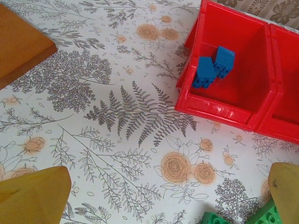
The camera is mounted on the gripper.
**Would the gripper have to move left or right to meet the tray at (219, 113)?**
Right.

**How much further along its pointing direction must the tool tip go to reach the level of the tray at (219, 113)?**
Around 6.8 inches.

